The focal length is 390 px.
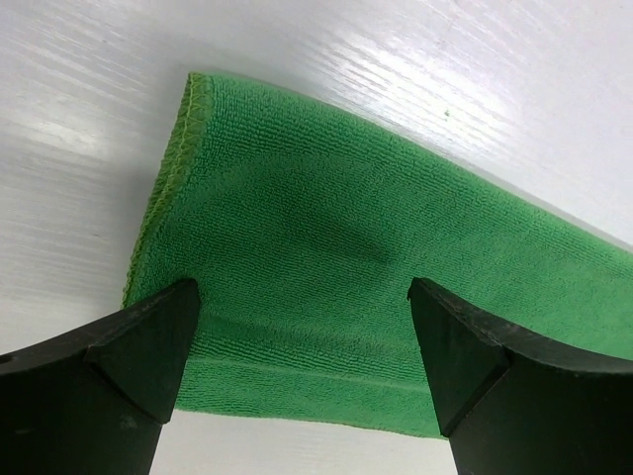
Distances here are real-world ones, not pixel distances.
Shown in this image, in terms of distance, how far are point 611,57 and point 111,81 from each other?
175 mm

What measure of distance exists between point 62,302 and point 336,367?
0.401 ft

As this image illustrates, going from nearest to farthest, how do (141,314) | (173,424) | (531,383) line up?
(531,383), (141,314), (173,424)

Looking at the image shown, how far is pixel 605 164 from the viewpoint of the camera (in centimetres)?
16.8

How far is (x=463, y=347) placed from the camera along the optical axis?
3.87 inches

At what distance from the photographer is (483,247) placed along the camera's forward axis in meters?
0.18

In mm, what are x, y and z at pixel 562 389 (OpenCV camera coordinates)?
(37, 22, 59)

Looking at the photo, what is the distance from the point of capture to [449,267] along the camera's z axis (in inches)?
7.15

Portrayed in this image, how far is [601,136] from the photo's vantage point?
160mm

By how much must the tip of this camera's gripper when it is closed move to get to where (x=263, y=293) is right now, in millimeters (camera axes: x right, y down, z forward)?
(-17, 4, 10)

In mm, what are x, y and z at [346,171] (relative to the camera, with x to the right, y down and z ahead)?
(10, -26, 141)

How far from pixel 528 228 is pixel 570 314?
8.0 centimetres

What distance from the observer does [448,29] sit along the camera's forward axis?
0.13m

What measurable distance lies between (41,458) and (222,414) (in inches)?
4.86

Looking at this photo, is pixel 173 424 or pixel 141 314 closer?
pixel 141 314

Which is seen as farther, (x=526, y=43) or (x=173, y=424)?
(x=173, y=424)

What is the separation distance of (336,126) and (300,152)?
0.01 meters

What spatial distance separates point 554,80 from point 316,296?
0.12 meters

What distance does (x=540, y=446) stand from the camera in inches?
2.66

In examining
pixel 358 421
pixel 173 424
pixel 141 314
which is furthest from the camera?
pixel 358 421

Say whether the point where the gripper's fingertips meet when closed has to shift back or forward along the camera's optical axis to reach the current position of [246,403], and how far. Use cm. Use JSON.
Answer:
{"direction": "forward", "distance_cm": 3.6}

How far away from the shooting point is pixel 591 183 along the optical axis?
0.17 metres

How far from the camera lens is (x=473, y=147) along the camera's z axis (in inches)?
5.86

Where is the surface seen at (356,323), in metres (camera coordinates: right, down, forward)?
(0.018, 0.038, 0.184)

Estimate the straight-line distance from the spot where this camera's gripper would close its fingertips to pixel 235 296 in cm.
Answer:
2.9

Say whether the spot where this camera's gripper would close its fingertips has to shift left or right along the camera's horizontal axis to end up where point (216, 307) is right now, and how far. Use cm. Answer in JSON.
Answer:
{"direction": "left", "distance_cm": 3.6}
